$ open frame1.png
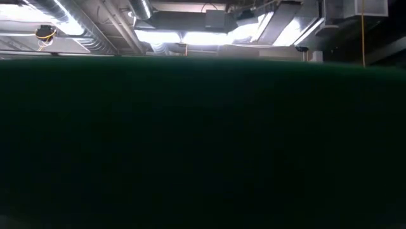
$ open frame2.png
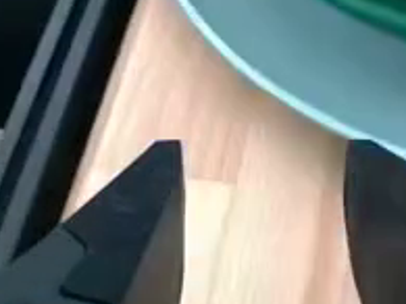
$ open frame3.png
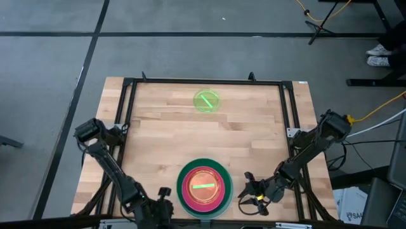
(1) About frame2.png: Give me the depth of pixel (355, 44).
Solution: about 17.1 centimeters
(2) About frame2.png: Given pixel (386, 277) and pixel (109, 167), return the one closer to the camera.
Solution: pixel (386, 277)
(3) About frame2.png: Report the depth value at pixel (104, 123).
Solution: about 21.1 centimeters
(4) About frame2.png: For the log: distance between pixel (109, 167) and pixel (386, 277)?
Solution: about 12.1 centimeters
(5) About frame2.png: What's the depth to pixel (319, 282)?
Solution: about 17.0 centimeters
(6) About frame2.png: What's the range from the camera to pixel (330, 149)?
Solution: about 18.4 centimeters
